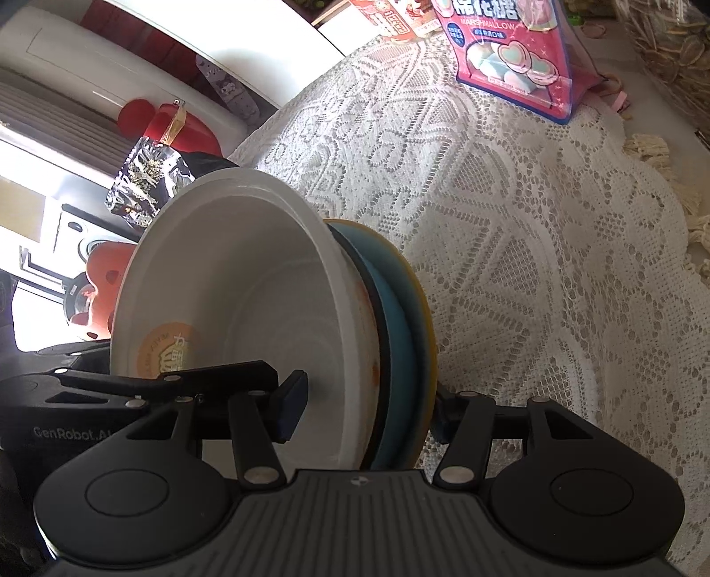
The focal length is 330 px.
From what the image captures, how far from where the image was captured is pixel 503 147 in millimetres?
182

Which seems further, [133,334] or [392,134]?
[392,134]

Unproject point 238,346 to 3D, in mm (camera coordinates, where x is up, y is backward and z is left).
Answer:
(-24, -162, 62)

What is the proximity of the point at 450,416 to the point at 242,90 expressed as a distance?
1.996 meters

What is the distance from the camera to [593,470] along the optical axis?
0.155ft

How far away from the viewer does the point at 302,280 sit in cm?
14.5

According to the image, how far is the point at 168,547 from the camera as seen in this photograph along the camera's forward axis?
0.109 feet

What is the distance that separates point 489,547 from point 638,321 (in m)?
0.134

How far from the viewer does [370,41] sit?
349 millimetres

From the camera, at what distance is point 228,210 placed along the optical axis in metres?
0.123

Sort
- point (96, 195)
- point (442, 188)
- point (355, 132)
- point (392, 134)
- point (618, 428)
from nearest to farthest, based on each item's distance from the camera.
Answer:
point (618, 428), point (442, 188), point (392, 134), point (355, 132), point (96, 195)

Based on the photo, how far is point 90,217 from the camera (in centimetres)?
136.7

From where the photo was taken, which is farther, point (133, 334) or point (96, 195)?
point (96, 195)

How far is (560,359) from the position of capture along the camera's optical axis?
5.16 inches

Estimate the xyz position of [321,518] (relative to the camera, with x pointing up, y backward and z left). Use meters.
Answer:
(-0.035, -0.044, 0.006)

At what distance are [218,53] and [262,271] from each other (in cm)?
161.7

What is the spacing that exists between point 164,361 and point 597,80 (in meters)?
0.308
